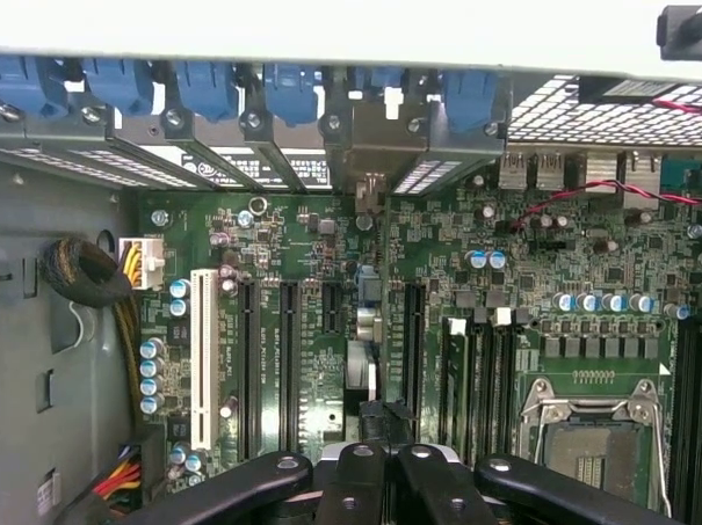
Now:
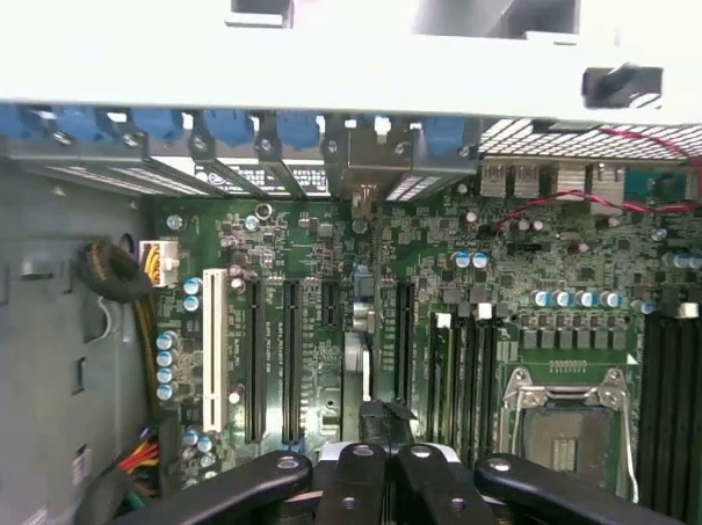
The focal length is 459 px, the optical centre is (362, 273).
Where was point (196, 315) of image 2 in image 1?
[184, 321]
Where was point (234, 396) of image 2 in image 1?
[226, 411]
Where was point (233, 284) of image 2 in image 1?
[225, 286]
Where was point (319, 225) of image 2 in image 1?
[320, 221]
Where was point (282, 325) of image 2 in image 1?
[279, 331]
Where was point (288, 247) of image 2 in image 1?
[285, 245]
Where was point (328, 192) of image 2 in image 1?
[330, 185]
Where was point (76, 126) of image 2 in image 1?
[20, 96]
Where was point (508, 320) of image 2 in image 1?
[529, 326]
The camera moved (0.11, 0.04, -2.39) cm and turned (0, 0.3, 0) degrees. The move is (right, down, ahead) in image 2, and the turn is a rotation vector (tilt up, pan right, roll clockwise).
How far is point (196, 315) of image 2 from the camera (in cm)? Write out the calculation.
In image 1: (184, 321)
Lens distortion: small
Without the rotation = (184, 321) rotated by (0, -0.3, 0) degrees = (181, 321)
Disparity in x = 181 - 196 = -15 px
Pixels from centre = 181 - 362 = -181 px
Depth = (focal length * move right - pixels from centre * move ahead) / disparity = (459 * 0.11 - (-181) * (-2.39)) / (-15) = (50.49 - 432.59) / (-15) = -382.1 / (-15) = 25.5 cm
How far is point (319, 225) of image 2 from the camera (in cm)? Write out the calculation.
In image 1: (320, 221)
Lens distortion: small
Without the rotation = (320, 221) rotated by (0, -0.3, 0) degrees = (318, 221)
Disparity in y = 221 - 225 = -4 px, too small to triangulate
Estimated depth ~ 25.0 cm
